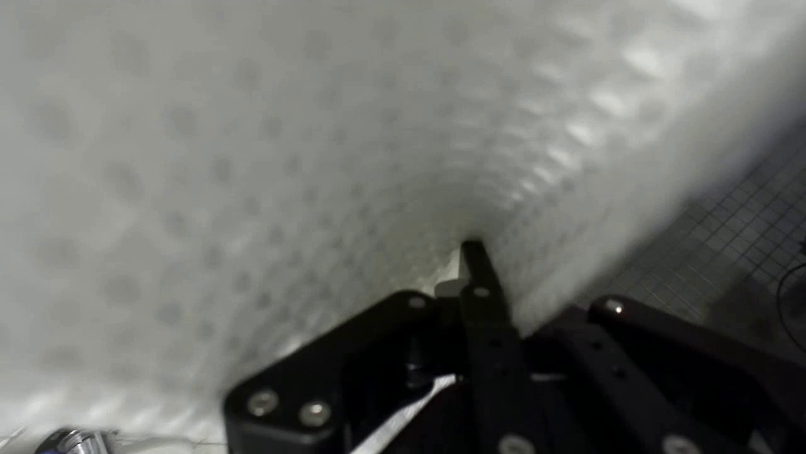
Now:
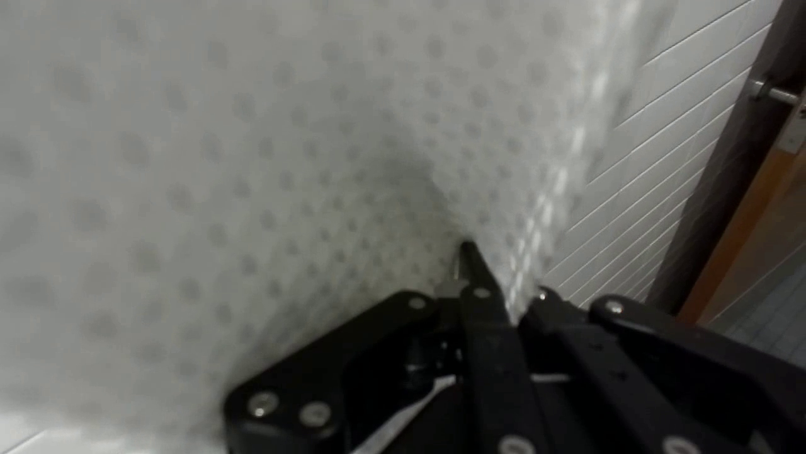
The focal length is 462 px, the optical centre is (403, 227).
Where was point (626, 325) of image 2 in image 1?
on the gripper
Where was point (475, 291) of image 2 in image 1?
on the gripper
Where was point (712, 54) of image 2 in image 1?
out of view
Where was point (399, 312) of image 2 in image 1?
on the gripper
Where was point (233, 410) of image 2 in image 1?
on the gripper
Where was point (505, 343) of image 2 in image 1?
on the gripper
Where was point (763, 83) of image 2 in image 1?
out of view
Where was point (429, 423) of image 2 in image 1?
on the gripper
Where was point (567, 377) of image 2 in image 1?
on the gripper
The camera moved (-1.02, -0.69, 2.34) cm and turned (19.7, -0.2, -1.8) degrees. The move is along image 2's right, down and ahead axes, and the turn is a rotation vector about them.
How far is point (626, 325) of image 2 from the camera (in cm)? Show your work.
In image 1: it moves with the camera, so can't triangulate
Depth by eye ~ 11.4 cm
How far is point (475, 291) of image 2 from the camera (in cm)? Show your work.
In image 1: it moves with the camera, so can't triangulate
Depth by eye ~ 12.7 cm
